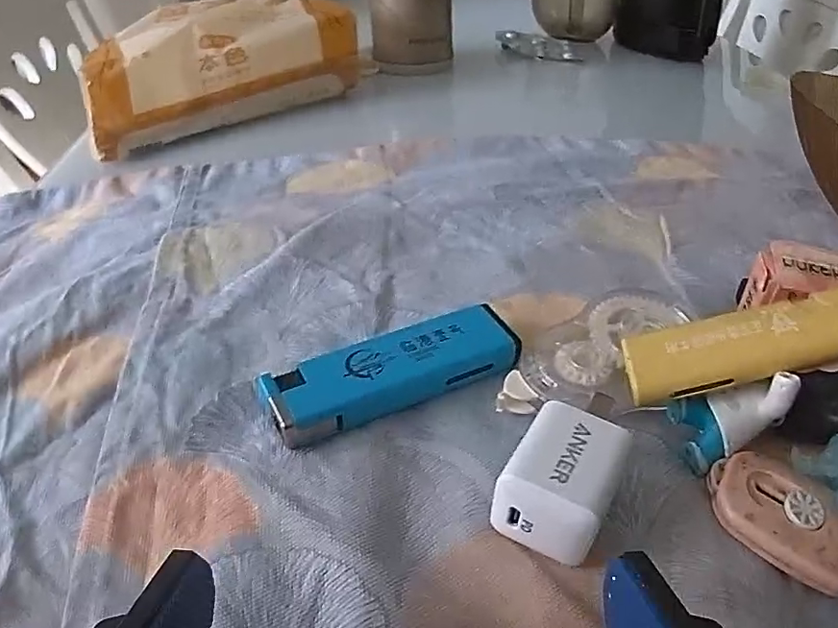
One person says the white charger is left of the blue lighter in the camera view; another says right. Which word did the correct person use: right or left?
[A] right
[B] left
A
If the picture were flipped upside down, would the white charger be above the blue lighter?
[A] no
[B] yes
B
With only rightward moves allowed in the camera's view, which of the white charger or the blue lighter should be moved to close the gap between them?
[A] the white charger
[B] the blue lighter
B
